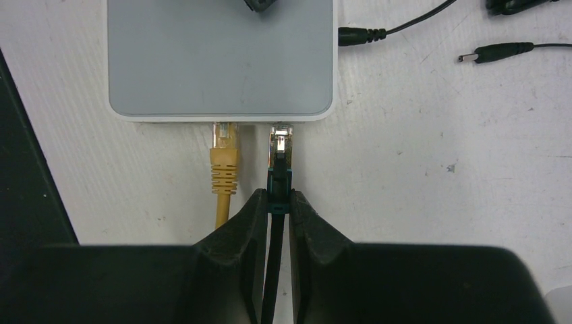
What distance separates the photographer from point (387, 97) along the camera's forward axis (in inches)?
6.16

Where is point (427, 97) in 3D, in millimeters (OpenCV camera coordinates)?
(77, -34, 156)

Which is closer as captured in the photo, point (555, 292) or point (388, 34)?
point (388, 34)

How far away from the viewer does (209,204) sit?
0.552 feet

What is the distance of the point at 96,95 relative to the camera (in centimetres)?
15.8

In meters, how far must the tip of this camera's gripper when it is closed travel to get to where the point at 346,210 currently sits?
0.044

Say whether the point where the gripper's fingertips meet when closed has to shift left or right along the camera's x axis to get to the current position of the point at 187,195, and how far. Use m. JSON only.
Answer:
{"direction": "left", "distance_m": 0.052}

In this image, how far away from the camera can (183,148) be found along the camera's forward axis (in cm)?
16.3

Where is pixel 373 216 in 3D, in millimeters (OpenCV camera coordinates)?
(52, 32, 169)

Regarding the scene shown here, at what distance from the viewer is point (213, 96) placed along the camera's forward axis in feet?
0.416

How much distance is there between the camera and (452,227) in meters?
0.170

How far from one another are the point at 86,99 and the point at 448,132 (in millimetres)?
199

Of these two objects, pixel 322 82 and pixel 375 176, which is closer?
pixel 322 82

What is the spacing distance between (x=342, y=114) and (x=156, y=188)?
0.113m

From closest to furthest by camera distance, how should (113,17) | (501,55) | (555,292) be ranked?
(113,17), (501,55), (555,292)

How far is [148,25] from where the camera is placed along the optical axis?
125mm

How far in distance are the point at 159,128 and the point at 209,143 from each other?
1.13 inches

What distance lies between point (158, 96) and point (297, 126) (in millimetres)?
71

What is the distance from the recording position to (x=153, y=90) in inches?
4.99

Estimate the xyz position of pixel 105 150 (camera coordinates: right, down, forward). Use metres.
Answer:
(-0.100, -0.006, 0.163)

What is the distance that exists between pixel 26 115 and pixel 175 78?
0.334 ft

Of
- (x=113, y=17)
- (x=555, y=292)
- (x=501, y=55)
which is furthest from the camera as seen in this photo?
(x=555, y=292)

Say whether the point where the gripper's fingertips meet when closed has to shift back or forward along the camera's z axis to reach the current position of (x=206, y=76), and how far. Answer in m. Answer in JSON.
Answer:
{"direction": "back", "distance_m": 0.023}

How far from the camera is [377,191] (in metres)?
0.166

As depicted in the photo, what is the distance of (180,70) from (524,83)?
176mm

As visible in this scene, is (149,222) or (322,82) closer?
(322,82)

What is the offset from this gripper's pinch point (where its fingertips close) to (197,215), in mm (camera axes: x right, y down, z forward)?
(-47, 13, 20)
